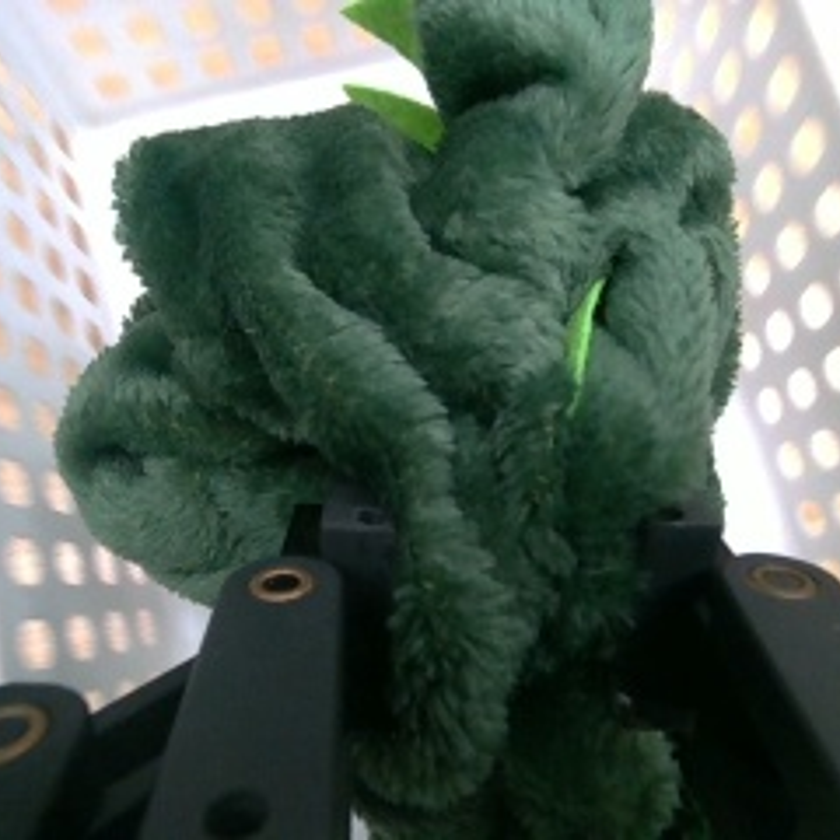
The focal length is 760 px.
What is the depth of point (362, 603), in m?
0.078
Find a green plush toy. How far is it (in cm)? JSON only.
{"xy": [470, 292], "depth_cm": 7.2}
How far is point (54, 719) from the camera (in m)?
0.061
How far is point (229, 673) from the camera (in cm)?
6.1
